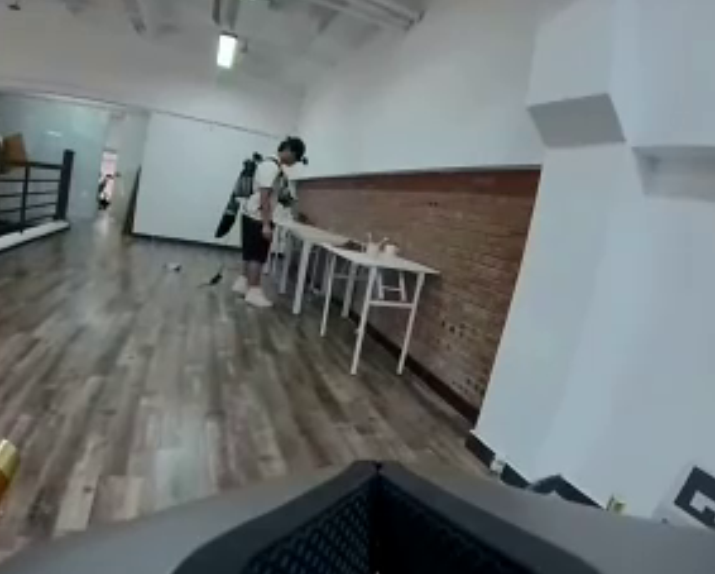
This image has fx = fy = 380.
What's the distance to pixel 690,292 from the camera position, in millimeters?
1074 mm
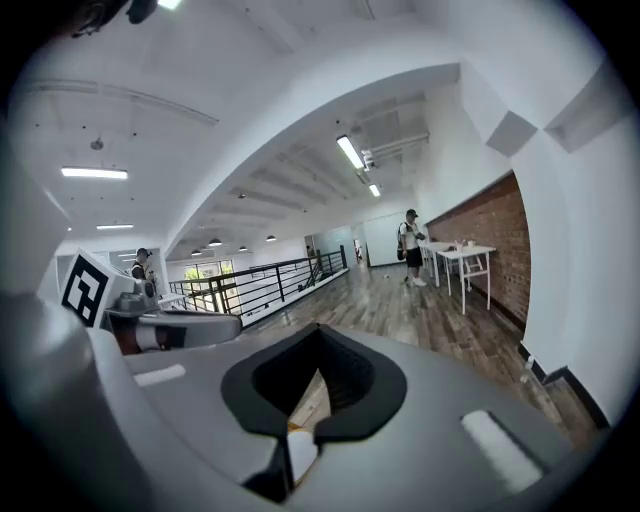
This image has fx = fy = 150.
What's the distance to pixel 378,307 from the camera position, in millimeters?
2379 mm
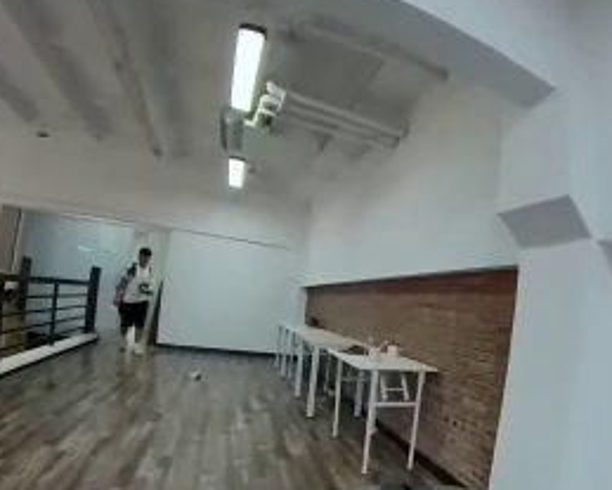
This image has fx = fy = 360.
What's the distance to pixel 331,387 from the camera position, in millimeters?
4063 mm
